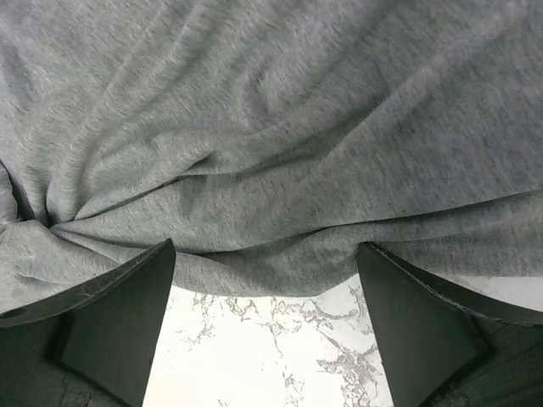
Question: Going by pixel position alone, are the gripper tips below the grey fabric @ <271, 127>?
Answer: Yes.

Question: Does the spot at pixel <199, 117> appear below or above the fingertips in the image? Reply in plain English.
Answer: In the image, the spot at pixel <199, 117> is above the fingertips.

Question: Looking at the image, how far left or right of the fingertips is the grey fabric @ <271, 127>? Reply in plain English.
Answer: Looks like 0.3 cm right.

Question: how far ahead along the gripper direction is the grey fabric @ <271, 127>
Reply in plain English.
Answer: 3.8 cm from the fingertips.

